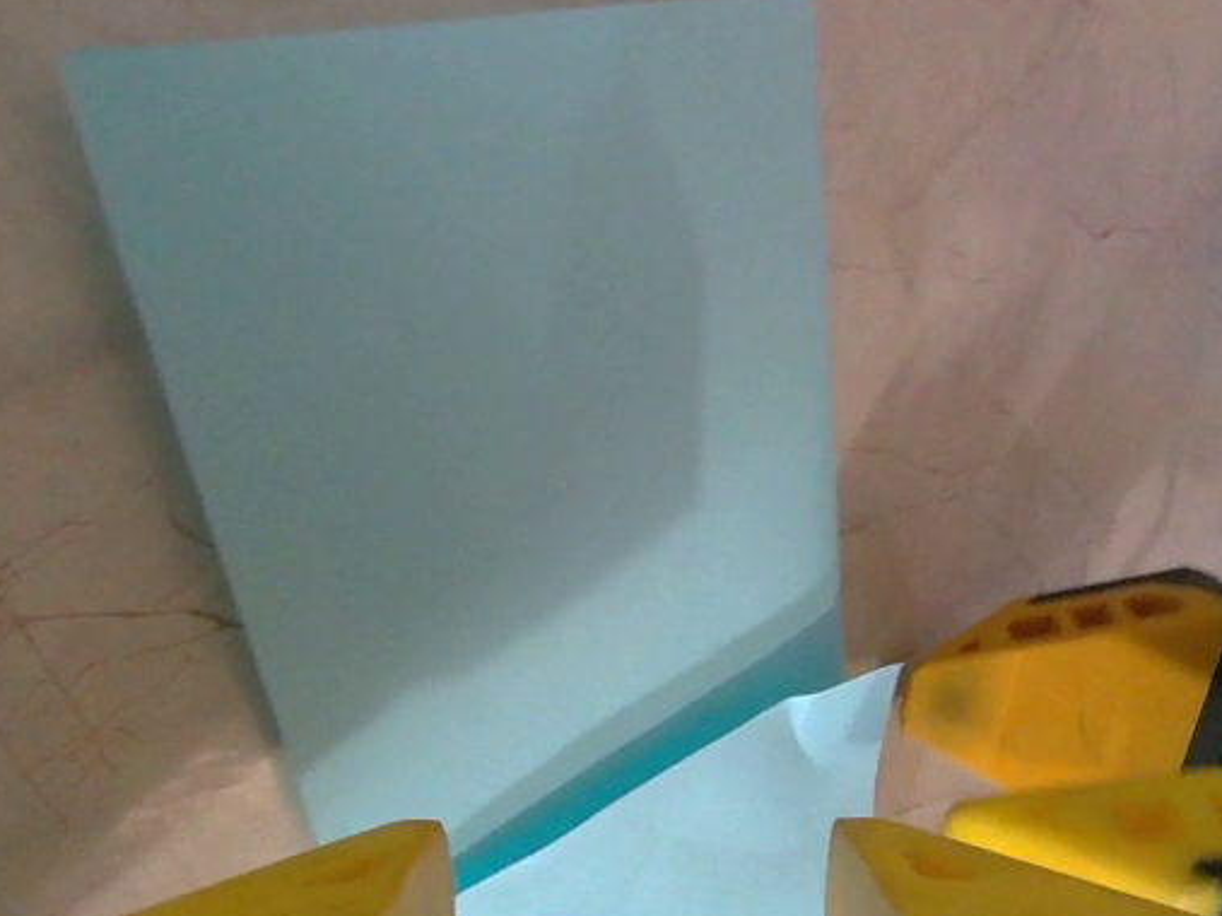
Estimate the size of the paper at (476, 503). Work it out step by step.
Real size ≈ 11.2 cm
Edges: (436, 24), (507, 865)
Size in the image = √((507 - 436)² + (865 - 24)²) = 844 px
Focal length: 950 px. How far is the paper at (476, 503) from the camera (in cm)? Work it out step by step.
Distance from the camera = focal length · real size / size in the image = 950 · 11.2 / 844 = 12.6 cm
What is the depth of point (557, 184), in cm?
12.4
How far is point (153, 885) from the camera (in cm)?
10.4
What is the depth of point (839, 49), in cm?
15.6
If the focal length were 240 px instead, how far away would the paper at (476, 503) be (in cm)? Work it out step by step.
Distance from the camera = focal length · real size / size in the image = 240 · 11.2 / 844 = 3.2 cm
